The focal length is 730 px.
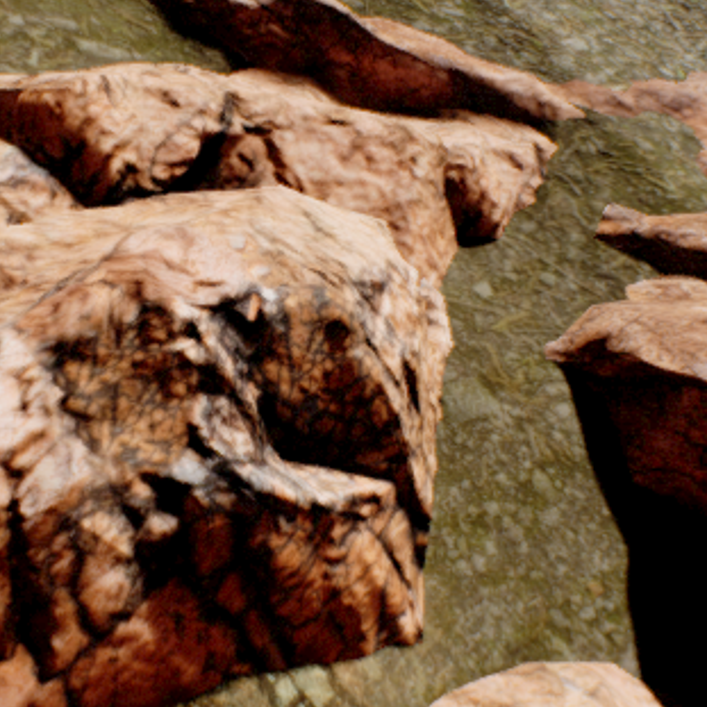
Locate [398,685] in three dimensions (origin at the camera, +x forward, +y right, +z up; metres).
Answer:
(17.24, 0.84, -7.19)

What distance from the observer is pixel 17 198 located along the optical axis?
1952cm

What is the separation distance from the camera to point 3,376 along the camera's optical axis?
1348 centimetres

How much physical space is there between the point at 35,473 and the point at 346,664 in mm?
8062

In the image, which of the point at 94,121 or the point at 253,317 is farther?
the point at 94,121

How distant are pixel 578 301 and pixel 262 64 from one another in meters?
15.7

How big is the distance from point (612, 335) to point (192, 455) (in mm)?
15811

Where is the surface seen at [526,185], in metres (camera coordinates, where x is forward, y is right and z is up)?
(29.37, 6.62, 6.75)

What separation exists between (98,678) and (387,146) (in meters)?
18.7

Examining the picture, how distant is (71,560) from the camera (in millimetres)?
12653

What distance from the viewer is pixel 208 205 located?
62.4 feet

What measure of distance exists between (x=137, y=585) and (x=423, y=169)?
17515 millimetres

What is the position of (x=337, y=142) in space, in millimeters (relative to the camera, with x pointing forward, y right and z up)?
(24504, -611, 7309)

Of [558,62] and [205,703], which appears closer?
[205,703]

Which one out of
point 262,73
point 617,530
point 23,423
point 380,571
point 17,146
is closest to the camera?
point 23,423

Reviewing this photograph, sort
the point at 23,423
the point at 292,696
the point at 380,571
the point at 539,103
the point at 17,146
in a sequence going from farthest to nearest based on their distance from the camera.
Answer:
the point at 539,103
the point at 17,146
the point at 380,571
the point at 292,696
the point at 23,423

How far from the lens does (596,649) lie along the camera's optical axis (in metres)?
19.8

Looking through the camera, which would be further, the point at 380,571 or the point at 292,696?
the point at 380,571

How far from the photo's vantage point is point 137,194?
2110cm

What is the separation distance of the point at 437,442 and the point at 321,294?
300 inches

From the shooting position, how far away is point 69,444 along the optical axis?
13190 mm

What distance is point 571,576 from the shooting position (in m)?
20.8

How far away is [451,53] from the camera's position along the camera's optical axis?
31.3 meters
